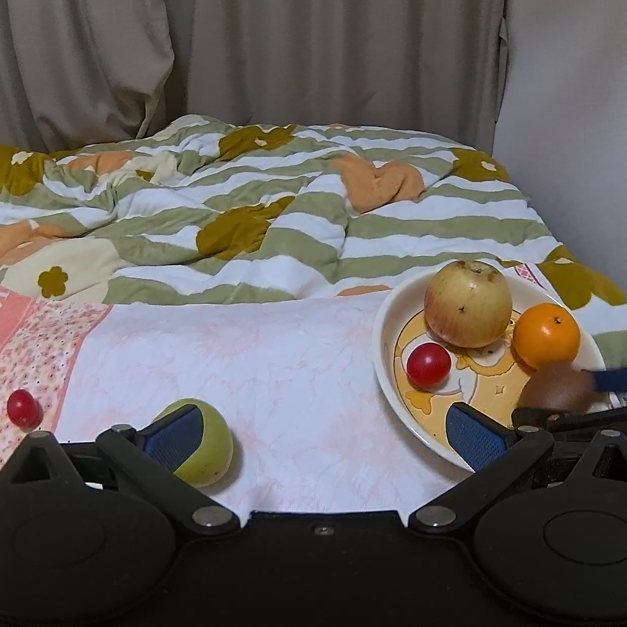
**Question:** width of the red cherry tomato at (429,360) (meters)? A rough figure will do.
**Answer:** 0.03 m.

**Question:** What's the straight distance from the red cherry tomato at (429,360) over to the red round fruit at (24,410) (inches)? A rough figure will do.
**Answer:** 13 in.

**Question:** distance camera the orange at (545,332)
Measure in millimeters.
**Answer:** 259 mm.

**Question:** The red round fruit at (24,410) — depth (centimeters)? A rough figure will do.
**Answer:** 23 cm.

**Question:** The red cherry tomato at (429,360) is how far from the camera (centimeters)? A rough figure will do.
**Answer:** 26 cm.

